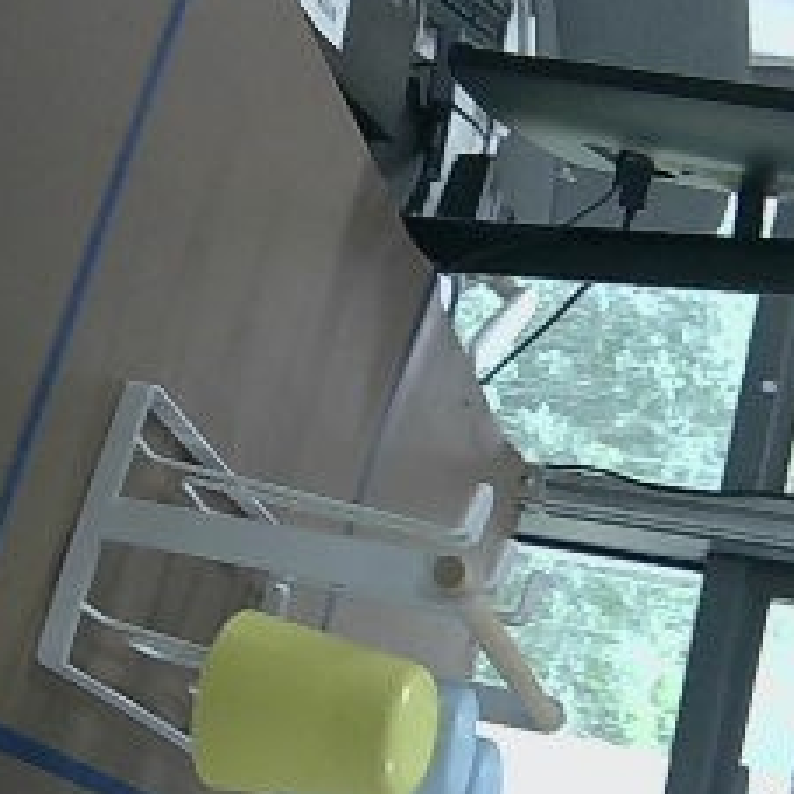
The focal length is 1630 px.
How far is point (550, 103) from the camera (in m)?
1.008
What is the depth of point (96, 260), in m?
0.678
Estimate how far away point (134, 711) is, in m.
0.751
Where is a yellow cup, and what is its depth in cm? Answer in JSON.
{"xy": [309, 718], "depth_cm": 63.2}
